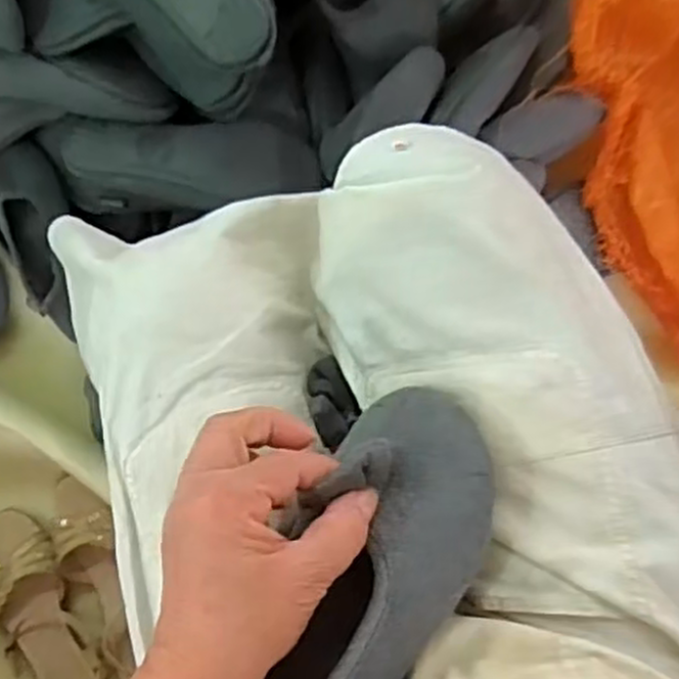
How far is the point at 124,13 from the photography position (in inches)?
26.58

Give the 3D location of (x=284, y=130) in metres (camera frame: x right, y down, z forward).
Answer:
(-0.056, -0.199, 0.802)

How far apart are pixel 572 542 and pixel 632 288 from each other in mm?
464

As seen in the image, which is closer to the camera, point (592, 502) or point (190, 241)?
point (592, 502)

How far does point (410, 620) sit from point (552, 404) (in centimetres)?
12.4

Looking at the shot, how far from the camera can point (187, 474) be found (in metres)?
0.35

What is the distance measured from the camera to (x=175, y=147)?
0.76 meters

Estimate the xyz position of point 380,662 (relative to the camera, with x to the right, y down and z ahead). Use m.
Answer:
(0.019, 0.149, 0.348)

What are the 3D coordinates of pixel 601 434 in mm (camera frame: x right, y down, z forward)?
(127, 48, 390)

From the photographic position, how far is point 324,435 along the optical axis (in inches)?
17.85

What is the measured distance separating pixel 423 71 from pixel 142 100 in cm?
25.1

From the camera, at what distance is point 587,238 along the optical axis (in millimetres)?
799

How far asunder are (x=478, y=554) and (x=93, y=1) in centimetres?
56.9

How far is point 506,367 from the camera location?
0.39m

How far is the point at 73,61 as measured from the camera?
0.72m

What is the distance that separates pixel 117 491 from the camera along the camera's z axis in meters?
0.43

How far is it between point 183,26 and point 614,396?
1.476 ft

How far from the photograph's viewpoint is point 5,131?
2.630 feet

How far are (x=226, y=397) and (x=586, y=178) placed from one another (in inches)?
19.67
